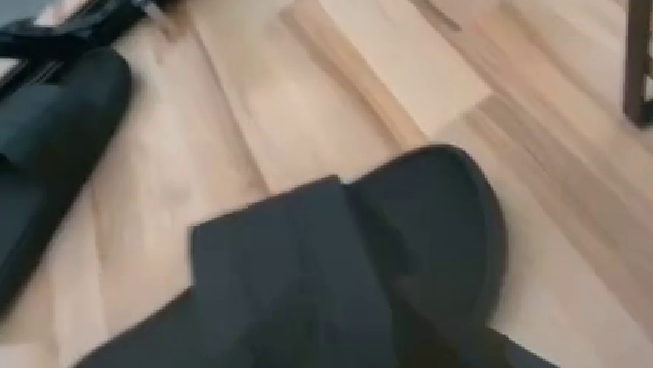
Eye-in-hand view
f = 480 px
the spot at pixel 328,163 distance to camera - 28.5 centimetres
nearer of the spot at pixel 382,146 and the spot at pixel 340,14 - The spot at pixel 382,146
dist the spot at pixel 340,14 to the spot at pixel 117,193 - 21.1 centimetres
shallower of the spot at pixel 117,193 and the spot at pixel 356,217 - The spot at pixel 356,217
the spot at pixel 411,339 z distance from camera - 9.0 centimetres
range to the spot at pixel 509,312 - 20.4 centimetres
